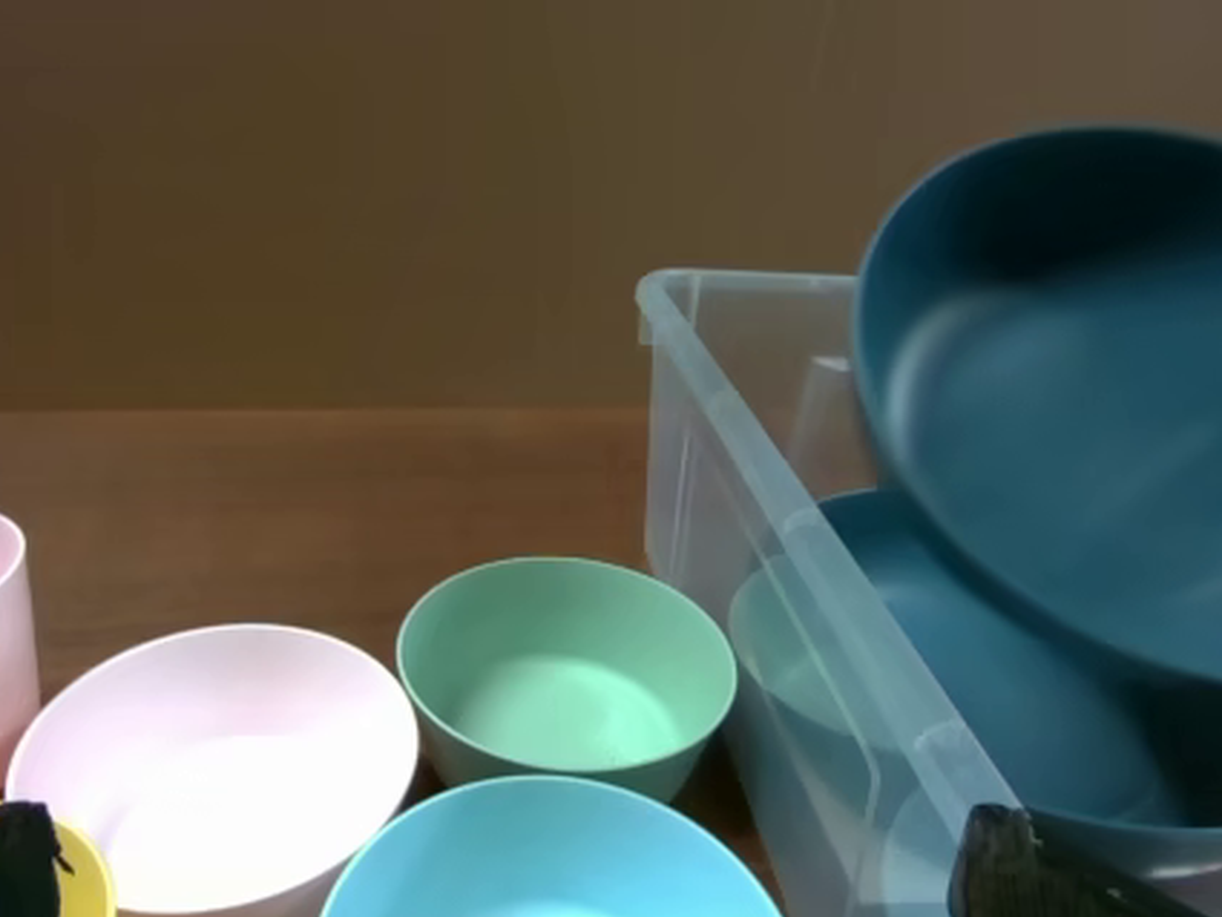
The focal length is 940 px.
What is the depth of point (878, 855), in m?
0.217
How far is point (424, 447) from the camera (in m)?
0.568
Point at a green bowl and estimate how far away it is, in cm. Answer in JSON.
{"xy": [570, 676], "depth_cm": 38.2}
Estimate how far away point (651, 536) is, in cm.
46.5
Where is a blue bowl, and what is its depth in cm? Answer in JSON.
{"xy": [544, 909], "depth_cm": 27.8}
